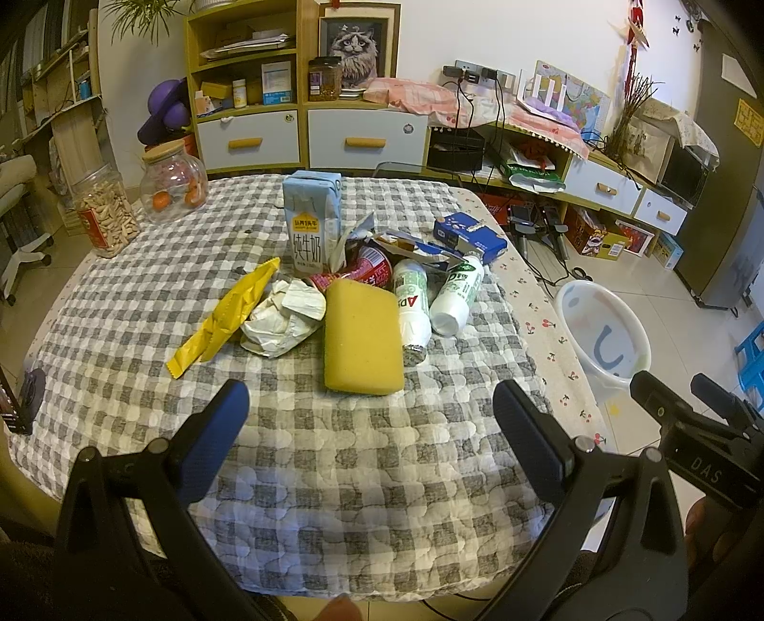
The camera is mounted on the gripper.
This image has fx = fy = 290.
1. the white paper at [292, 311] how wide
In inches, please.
1.9 in
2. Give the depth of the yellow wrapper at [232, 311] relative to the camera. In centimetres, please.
21.8 cm
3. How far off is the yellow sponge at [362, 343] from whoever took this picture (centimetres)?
21.1 cm
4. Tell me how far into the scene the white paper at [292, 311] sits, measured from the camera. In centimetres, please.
22.9 cm
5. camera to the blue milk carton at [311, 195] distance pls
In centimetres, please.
25.3 cm
